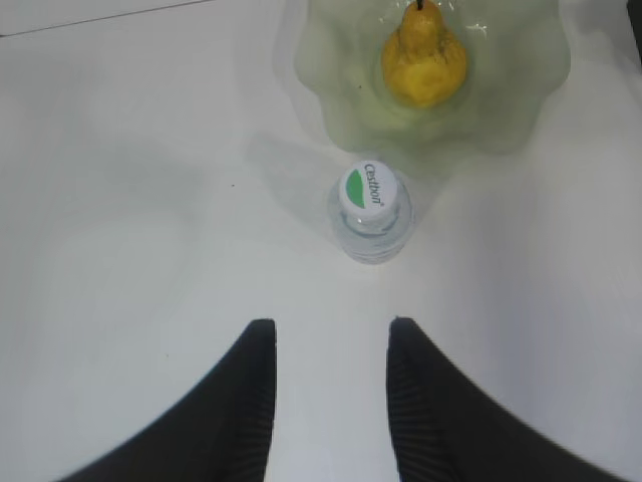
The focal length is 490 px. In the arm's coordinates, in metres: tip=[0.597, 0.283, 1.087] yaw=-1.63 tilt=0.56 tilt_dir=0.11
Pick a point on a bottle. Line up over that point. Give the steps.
Bottle: pixel (368, 205)
Spot straight below the gripper: (360, 325)
Offset right in the image ≈ 0.009 m
Offset up in the image ≈ 0.067 m
Image right, in the arm's axes = (cos(yaw), sin(yaw)) = (cos(-1.63), sin(-1.63)) = (-0.059, -0.998)
Image up, in the arm's axes = (-sin(yaw), cos(yaw)) = (0.998, -0.059)
Move = offset right · image right + offset up · image up = 0.009 · (-0.059, -0.998) + 0.067 · (0.998, -0.059) = (0.066, -0.013) m
New position = tip + move = (0.597, 0.283) + (0.066, -0.013) = (0.663, 0.270) m
Distance to move = √(0.066² + (-0.013)²) = 0.067 m
Lined up to begin with (within 0.02 m)? 0.067 ≥ 0.02, so no
